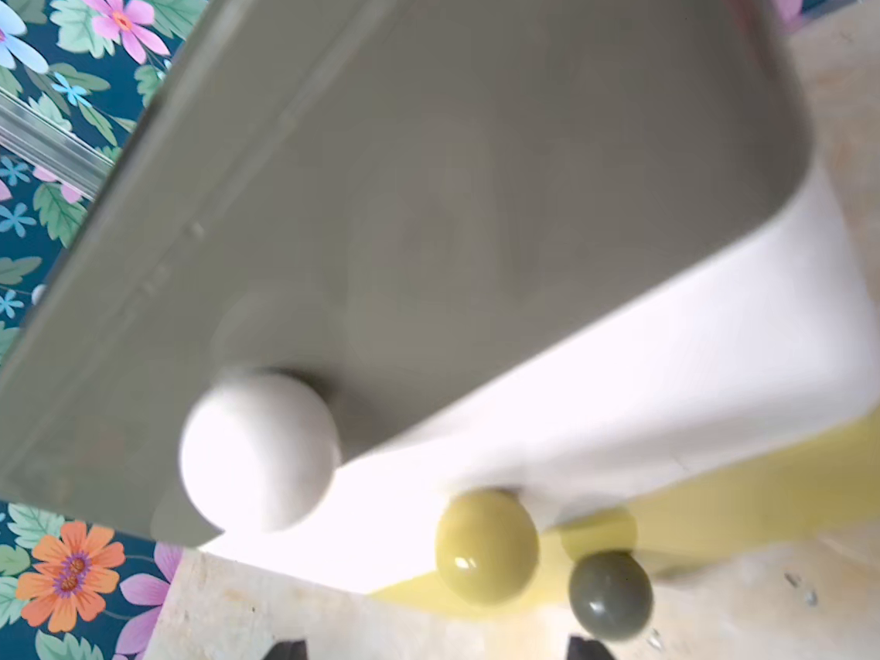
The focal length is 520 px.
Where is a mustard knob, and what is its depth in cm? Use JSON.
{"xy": [485, 548], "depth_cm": 13.1}
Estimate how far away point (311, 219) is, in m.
0.073
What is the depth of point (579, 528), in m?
0.163
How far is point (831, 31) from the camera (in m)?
0.262
